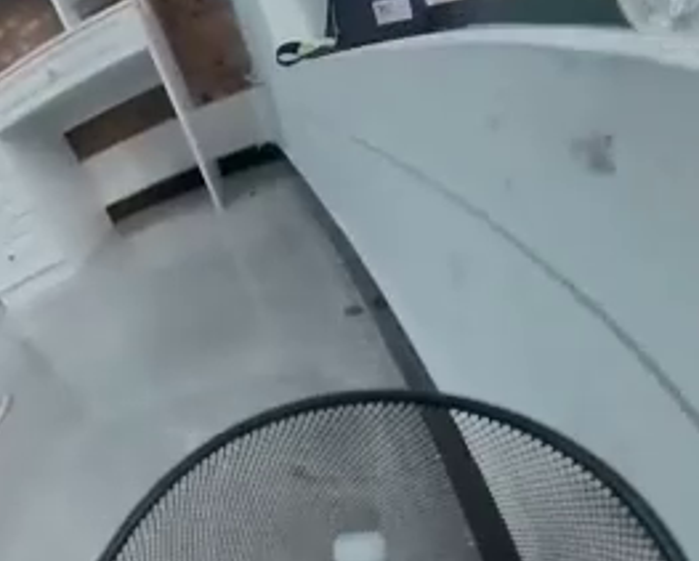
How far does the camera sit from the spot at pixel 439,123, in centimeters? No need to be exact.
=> About 27 centimeters
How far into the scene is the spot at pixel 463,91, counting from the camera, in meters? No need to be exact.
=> About 0.23 meters
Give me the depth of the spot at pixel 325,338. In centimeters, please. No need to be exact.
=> About 66 centimeters
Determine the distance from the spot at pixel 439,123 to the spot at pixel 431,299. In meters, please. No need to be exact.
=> About 0.17 meters
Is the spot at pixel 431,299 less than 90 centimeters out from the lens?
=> Yes
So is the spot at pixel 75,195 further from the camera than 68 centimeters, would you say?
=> Yes
